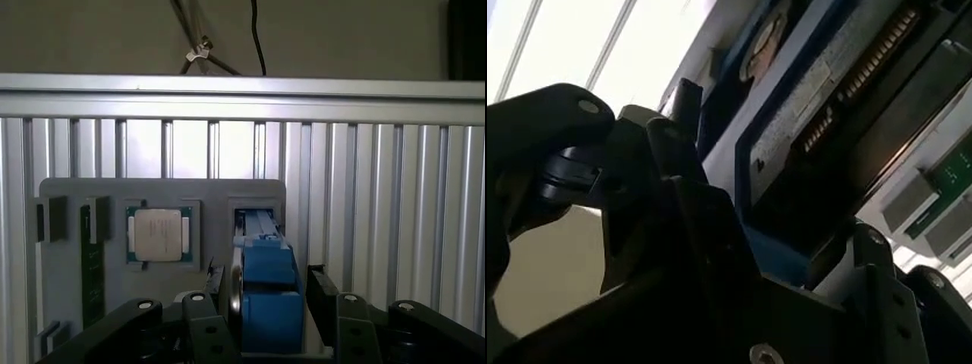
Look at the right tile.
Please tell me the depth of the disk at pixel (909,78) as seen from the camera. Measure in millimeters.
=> 85 mm.
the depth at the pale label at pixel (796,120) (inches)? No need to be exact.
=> 4 in.
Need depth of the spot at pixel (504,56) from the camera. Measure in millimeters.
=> 247 mm.
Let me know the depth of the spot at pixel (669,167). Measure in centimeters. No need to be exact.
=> 11 cm.
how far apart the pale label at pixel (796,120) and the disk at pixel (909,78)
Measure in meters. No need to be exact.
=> 0.03 m.
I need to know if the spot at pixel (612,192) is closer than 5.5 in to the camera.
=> Yes.
